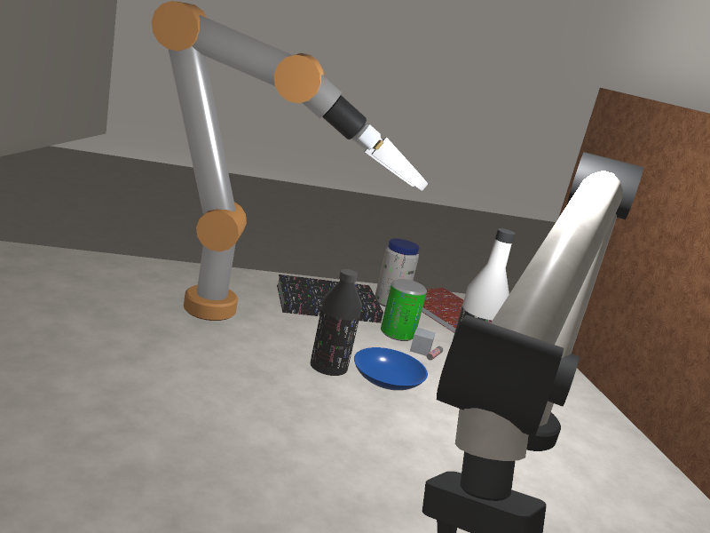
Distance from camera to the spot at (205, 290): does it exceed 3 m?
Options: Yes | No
No
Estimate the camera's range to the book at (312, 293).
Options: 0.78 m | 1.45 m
1.45 m
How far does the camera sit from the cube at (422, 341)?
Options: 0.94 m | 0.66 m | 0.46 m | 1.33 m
1.33 m
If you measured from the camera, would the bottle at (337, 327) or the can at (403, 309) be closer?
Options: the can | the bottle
the bottle
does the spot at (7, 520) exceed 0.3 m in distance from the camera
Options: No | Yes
Yes
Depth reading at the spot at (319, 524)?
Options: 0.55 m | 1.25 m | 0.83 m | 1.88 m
0.83 m
